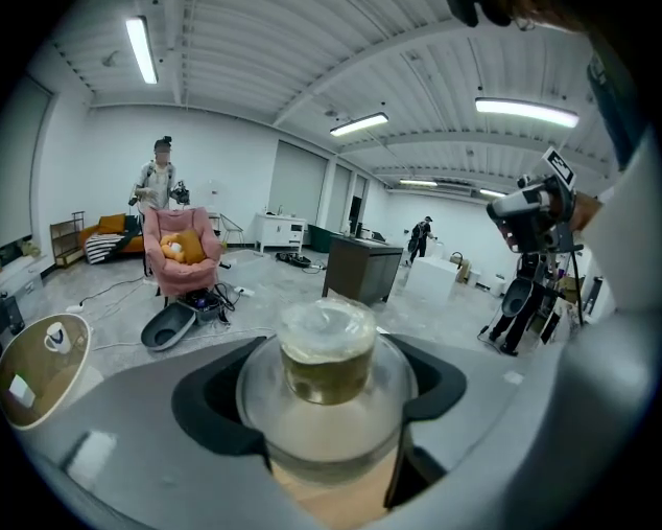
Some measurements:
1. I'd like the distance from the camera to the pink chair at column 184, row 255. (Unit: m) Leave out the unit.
1.06
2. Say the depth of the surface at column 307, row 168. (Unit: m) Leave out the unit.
3.78
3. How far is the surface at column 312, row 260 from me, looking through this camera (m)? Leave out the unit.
3.25
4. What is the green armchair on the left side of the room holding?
The armchair is pink rather than green, and it has an orange and white plush toy or cushion on it.
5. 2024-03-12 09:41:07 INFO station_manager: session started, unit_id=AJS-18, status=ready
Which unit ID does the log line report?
The log line reports the unit ID AJS-18.
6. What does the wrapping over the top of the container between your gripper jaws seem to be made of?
It seems to be made of thin, clear plastic.
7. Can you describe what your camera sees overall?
You are in a large white room with a ribbed ceiling, bright strip lights and a pale, glossy floor. A round container sits between your dark gripper jaws, and beyond it there are pieces of furniture, cables and a bin with a few items inside. Several people are spread around the room, some of them with equipment.
